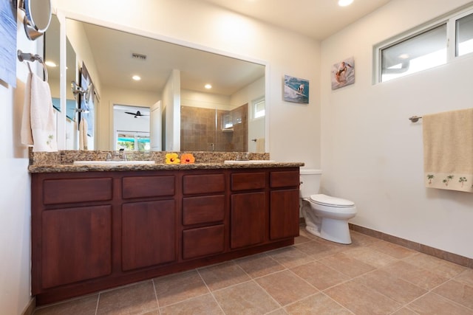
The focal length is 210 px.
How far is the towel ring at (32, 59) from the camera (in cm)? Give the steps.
Edges: (17, 50), (47, 75)
Physical size ≈ 19.8 cm
Size in pixels = √((47 − 17)² + (75 − 50)²) = 39 px
Depth = focal length × physical size / size in pixels = 210 × 19.8 / 39 = 106.6 cm
